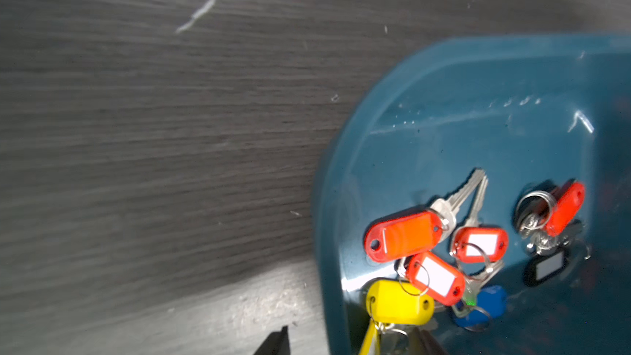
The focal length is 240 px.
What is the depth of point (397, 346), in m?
0.14
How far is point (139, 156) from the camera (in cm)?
9.6
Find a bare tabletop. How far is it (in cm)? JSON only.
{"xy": [140, 167], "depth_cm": 9.6}
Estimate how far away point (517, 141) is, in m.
0.16
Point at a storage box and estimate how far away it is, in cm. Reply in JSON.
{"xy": [481, 110], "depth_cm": 14.5}
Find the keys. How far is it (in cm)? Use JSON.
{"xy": [435, 258], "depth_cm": 14.5}
